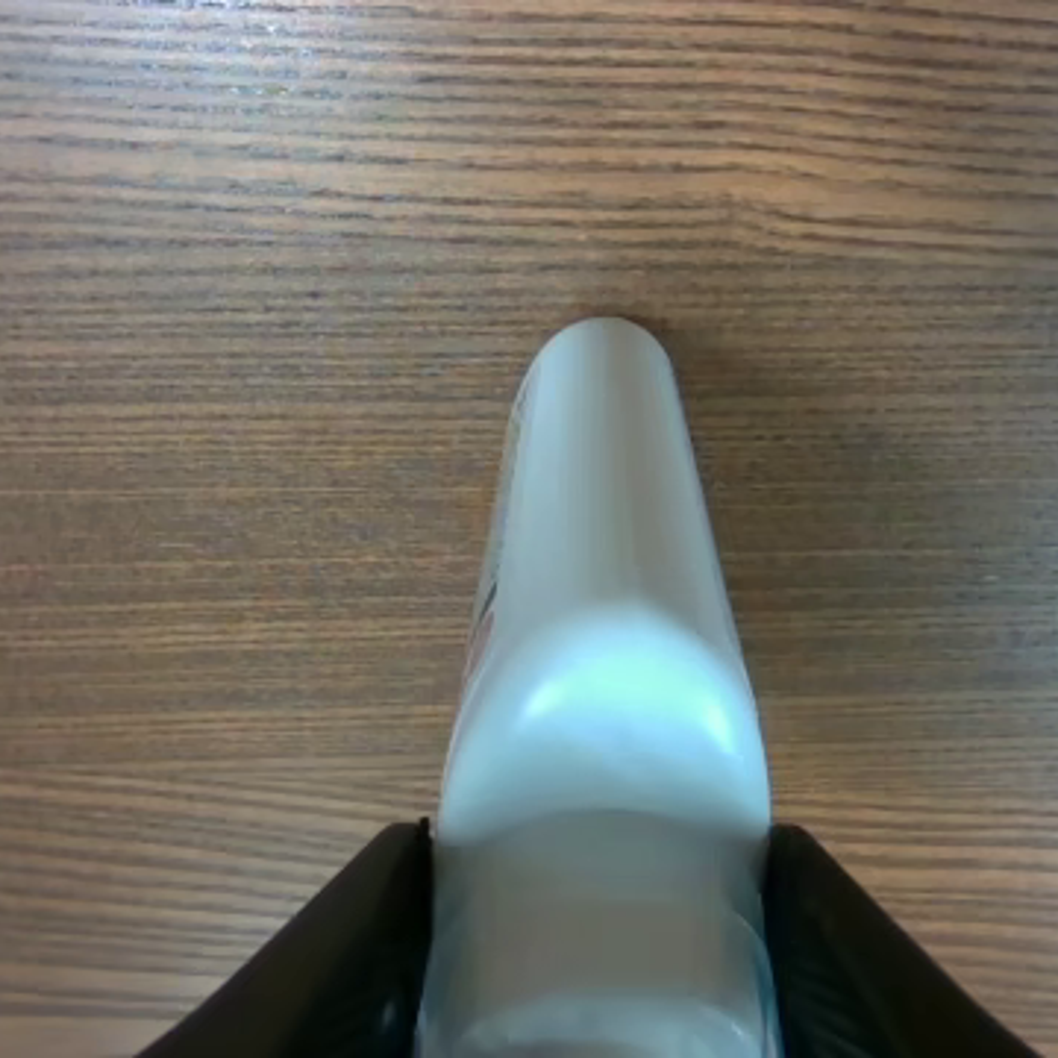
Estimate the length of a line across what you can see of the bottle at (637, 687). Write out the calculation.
True size ≈ 2.5 cm
Edges: (465, 687), (747, 687)
Apparent size = 747 - 465 = 282 px
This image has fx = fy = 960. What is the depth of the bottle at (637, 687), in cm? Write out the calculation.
Depth = focal length × true size / apparent size = 960 × 2.5 / 282 = 8.5 cm
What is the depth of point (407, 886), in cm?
8.2
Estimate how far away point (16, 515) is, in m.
0.180
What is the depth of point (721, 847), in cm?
8.4
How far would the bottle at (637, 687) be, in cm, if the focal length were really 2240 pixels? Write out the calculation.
Depth = focal length × true size / apparent size = 2240 × 2.5 / 282 = 19.9 cm
